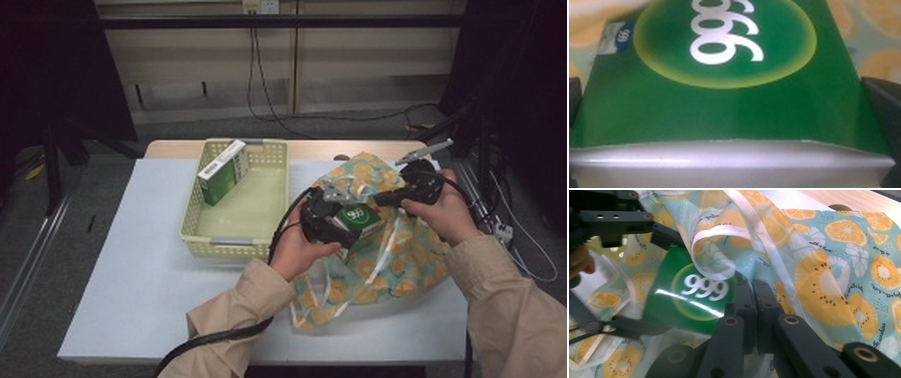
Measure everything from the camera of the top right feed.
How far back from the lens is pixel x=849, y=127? roughly 8.2 cm
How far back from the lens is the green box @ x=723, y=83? roughly 8.3 cm
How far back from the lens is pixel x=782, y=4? roughly 10.5 cm
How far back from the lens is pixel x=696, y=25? roughly 9.4 cm
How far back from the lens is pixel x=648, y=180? roughly 7.5 cm
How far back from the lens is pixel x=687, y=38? roughly 9.0 cm
